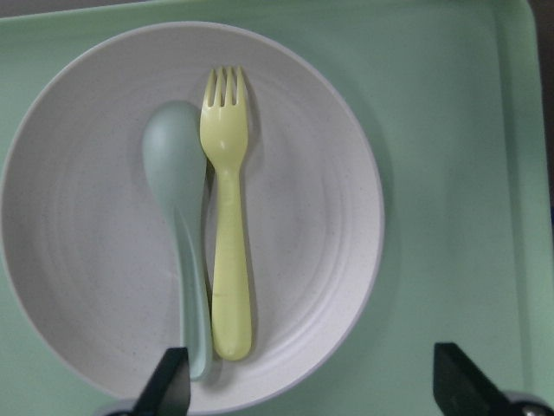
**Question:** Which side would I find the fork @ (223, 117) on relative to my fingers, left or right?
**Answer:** left

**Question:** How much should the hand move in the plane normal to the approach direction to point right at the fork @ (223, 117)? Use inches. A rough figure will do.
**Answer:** left: 2 in and up: 4 in

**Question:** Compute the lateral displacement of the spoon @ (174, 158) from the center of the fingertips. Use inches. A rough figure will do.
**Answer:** left: 3 in

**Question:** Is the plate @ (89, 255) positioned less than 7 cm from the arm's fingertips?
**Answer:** nope

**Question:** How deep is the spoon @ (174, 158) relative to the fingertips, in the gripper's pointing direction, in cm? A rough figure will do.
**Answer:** 6 cm

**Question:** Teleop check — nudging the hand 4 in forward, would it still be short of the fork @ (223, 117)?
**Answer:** nope

